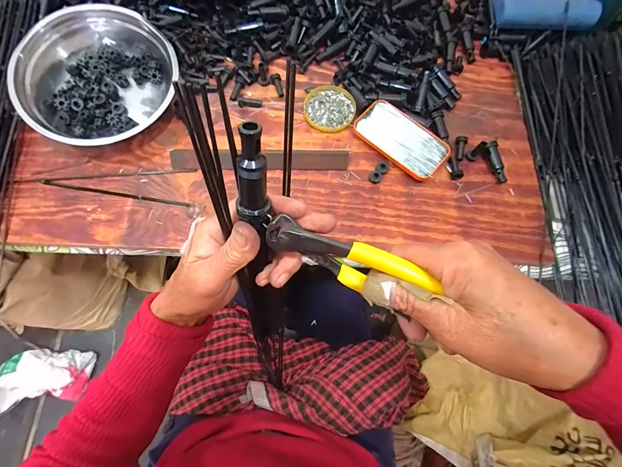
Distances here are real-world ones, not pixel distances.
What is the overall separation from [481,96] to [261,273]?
0.513 meters

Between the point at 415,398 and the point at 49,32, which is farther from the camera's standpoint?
the point at 415,398

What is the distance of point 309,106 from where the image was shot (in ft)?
1.677

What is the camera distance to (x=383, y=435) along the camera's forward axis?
1.660 ft

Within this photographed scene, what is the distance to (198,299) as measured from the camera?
0.756 ft

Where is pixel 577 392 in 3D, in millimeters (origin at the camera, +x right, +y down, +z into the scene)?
(131, 78, 152)

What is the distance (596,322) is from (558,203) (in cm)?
41.4

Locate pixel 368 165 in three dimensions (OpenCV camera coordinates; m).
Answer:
(0.091, -0.107, 0.485)

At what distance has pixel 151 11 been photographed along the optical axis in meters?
0.551

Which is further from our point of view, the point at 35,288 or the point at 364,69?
the point at 35,288

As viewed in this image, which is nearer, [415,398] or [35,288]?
[415,398]

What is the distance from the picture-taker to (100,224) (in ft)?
1.460

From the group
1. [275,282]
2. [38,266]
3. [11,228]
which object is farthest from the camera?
[38,266]

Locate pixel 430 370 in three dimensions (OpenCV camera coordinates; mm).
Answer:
(254, 290, 657)

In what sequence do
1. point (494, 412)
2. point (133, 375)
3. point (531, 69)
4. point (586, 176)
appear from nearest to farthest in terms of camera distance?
point (133, 375) → point (586, 176) → point (531, 69) → point (494, 412)

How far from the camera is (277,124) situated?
0.508 metres

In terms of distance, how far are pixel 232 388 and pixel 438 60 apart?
668 mm

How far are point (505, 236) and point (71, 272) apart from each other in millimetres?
1050

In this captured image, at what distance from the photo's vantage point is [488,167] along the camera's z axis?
48.8 centimetres

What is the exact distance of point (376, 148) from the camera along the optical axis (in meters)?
0.496

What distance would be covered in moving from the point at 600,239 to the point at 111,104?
777mm

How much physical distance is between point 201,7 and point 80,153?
1.070ft

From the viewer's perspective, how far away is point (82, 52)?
49.4 cm
